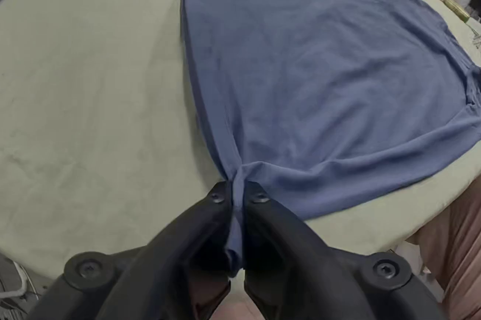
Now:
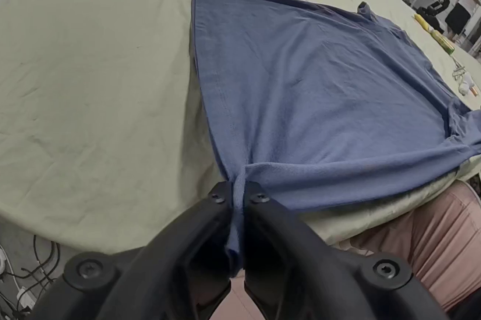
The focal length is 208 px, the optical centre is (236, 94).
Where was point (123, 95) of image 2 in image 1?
[106, 93]
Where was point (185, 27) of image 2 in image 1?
[179, 7]
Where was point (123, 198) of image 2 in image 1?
[112, 227]
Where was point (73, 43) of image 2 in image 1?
[54, 43]
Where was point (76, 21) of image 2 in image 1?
[59, 19]
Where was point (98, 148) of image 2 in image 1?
[78, 164]
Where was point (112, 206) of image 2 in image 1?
[99, 238]
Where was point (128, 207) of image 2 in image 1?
[119, 238]
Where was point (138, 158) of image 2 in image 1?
[127, 172]
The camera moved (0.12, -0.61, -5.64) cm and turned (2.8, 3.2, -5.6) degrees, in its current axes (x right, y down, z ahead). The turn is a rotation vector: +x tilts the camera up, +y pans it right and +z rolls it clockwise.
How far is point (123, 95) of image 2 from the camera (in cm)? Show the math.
In image 1: (106, 93)
Lens distortion: too large to triangulate
Estimated depth ≈ 22.1 cm
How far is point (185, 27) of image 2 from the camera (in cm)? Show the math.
In image 1: (179, 7)
Lens distortion: too large to triangulate
Estimated depth ≈ 32.6 cm
